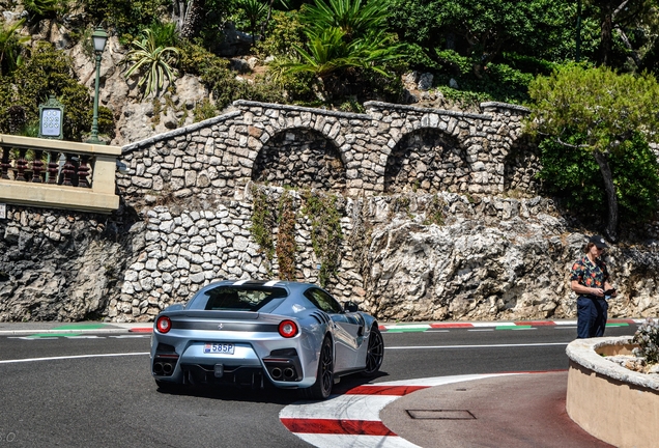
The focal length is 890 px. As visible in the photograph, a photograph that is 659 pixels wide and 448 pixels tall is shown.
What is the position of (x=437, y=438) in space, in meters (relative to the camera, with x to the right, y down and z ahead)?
(1.02, 2.01, 8.37)

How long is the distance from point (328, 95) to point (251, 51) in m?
4.36

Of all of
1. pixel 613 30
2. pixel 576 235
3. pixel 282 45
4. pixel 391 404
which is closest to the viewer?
pixel 391 404

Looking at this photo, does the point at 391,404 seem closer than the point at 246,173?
Yes

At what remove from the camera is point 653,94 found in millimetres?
23469

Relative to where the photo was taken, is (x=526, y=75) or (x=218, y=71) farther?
(x=526, y=75)

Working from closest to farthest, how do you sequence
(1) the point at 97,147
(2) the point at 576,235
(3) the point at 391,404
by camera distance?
(3) the point at 391,404 → (1) the point at 97,147 → (2) the point at 576,235

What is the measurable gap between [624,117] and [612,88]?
37.5 inches

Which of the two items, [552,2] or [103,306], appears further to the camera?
[552,2]

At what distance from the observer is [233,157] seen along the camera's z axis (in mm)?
23359

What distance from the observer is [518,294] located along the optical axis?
23.5 m

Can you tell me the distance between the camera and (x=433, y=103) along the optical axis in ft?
96.5

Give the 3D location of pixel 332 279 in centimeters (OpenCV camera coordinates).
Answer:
(7, 145, 2336)

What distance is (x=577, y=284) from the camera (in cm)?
1200

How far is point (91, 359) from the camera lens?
13.0 m

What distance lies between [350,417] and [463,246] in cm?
1425

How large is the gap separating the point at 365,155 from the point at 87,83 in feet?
28.7

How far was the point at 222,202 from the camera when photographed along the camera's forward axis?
22.9m

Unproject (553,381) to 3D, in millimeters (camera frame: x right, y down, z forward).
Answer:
(2989, 2092, 11891)

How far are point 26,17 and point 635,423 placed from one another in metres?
25.3

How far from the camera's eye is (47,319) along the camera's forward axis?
65.8 ft

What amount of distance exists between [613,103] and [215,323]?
16.6m

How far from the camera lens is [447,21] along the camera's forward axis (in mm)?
30672
